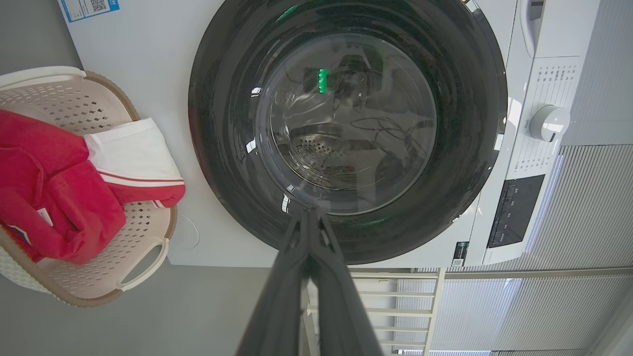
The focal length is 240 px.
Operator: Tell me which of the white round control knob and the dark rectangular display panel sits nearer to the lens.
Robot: The white round control knob
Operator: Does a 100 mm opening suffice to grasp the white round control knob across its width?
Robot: Yep
